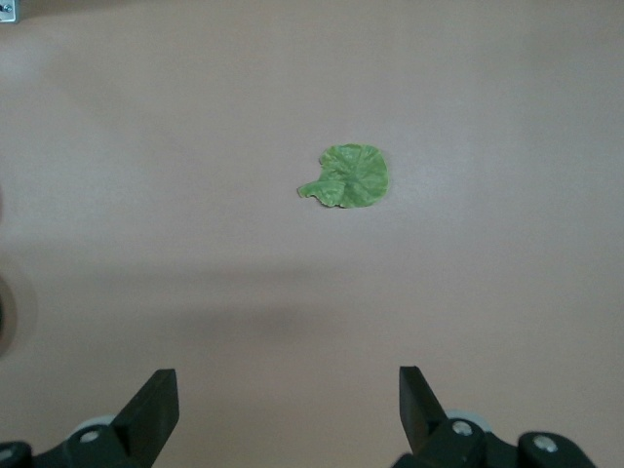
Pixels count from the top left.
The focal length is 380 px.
- how far is it pixel (77, 225) to pixel (569, 101)
a: 52.8 centimeters
b: 33.2 centimeters
c: 84.0 centimeters
d: 20.9 centimeters
- c
- What's the range from the camera to pixel (6, 260)?
a: 36.3 centimeters
b: 65.6 centimeters
- b
- depth of pixel (52, 226)
a: 46.2 centimeters
b: 64.8 centimeters
- b
- I want to know how far pixel (77, 225) is from the camera.
a: 64.5 centimeters
b: 96.1 centimeters
- a
- How far off is pixel (86, 150) from pixel (6, 260)?
a: 24.3 centimeters
b: 16.4 centimeters
- a
- Given 140 centimeters, is pixel (569, 101) nearer the camera than that?
a: No
b: Yes
- b
